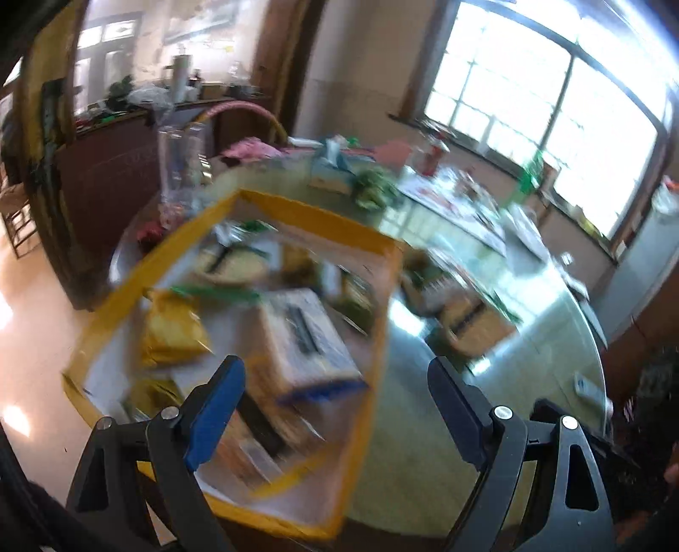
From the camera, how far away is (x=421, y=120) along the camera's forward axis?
1.454 meters

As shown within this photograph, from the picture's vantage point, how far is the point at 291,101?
1.489 m

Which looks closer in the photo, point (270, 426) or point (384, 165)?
point (270, 426)

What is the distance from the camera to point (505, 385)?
0.297 m

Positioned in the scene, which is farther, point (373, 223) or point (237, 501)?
point (373, 223)

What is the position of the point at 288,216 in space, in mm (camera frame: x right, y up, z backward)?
(-63, 94, -334)

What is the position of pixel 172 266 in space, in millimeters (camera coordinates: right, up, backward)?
(-177, 24, -243)

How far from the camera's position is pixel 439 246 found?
0.459 meters

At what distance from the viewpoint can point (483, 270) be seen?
17.72 inches

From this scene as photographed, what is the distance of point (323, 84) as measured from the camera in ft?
5.016

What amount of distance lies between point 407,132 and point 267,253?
1670 mm

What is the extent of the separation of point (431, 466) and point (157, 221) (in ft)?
1.586

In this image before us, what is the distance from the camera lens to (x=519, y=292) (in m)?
0.446

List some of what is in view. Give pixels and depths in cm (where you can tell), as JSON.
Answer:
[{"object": "yellow bag", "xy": [172, 328], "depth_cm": 18.1}, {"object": "pale boxed pack", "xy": [306, 339], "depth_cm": 20.2}, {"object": "round glass-topped table", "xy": [424, 446]}, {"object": "large window", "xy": [551, 127]}, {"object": "tissue box", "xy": [330, 169], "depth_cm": 45.7}, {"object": "wooden cabinet", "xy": [115, 169]}]

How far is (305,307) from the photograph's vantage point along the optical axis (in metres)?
0.232

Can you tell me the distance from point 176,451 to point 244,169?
0.556 m

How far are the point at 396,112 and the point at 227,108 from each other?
107.6 cm

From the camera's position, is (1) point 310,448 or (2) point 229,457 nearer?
(2) point 229,457
